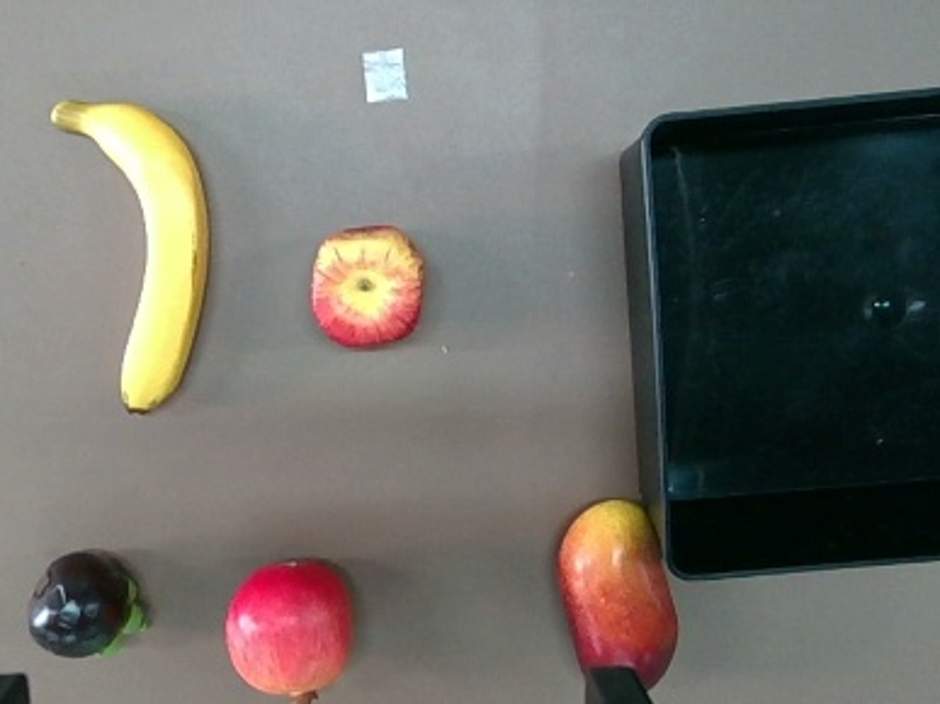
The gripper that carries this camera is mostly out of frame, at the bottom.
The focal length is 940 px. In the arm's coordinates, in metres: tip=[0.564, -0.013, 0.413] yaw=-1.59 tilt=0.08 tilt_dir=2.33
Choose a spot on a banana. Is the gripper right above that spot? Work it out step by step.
Banana: pixel (166, 251)
Going straight down, the gripper lands at: (397, 337)
Error right in the picture ≈ -0.130 m
Error up in the picture ≈ 0.058 m
Picture right, in the arm's axes = (cos(yaw), sin(yaw)) = (cos(-1.59), sin(-1.59)) = (-0.019, -1.000)
Picture up, in the arm's axes = (-sin(yaw), cos(yaw)) = (1.000, -0.019)
Move = error right × picture right + error up × picture up = -0.130 × (-0.019, -1.000) + 0.058 × (1.000, -0.019) = (0.060, 0.129) m
New position = tip + move = (0.564, -0.013) + (0.060, 0.129) = (0.624, 0.116) m
Distance to move = √(0.060² + 0.129²) = 0.142 m
Lined up (within 0.02 m)? 0.142 ≥ 0.02, so no
